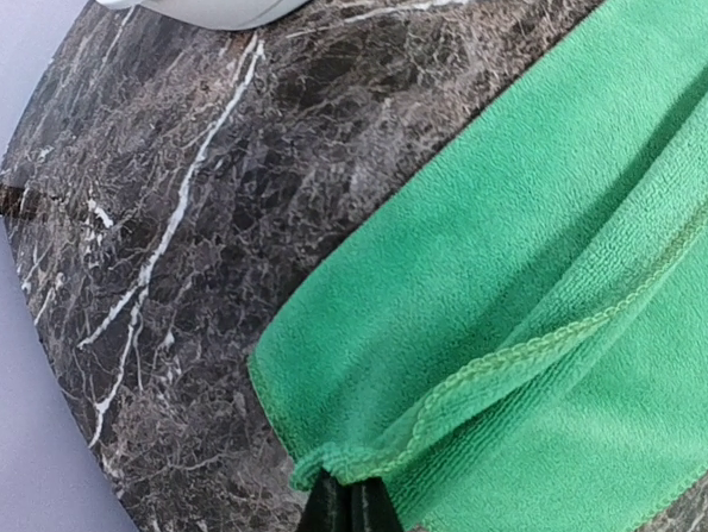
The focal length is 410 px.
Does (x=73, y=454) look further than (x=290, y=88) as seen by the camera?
Yes

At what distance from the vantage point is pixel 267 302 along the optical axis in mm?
174

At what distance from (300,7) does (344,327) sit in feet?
0.536

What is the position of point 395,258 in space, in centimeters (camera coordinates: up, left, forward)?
(0.3, -1.5, 15.1)

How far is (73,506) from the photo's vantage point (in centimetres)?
20.8

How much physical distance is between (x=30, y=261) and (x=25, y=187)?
79mm

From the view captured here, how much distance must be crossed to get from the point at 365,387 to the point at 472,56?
5.46 inches

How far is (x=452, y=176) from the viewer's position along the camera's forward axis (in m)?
0.145

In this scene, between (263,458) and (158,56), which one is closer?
(263,458)

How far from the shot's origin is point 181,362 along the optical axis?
192mm

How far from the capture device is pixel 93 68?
0.261 meters

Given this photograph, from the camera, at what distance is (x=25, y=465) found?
0.675 ft

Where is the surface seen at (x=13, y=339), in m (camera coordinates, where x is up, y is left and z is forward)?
(-0.069, 0.313, 0.280)

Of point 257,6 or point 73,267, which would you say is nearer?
point 257,6

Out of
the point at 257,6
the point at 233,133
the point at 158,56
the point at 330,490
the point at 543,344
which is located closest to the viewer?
the point at 330,490

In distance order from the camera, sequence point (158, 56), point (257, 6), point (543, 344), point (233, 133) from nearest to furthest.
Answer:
point (543, 344)
point (257, 6)
point (233, 133)
point (158, 56)

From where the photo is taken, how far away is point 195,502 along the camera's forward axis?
18.3 cm

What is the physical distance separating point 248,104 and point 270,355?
122mm

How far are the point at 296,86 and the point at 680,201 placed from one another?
16.7 cm

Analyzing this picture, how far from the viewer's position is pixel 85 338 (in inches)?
9.02

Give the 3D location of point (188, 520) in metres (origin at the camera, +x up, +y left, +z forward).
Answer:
(-0.143, 0.091, 0.185)

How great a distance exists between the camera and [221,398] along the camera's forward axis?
18.0cm

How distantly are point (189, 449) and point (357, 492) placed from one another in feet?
0.480
